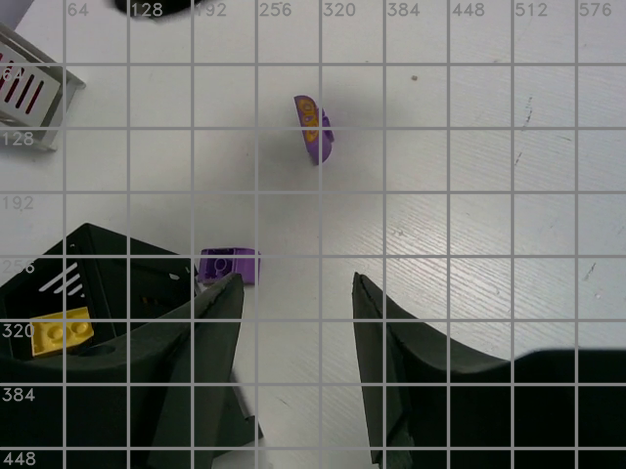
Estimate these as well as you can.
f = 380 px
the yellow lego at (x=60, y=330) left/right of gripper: Left
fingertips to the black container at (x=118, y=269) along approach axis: 0.083 m
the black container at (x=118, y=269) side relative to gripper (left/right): Left
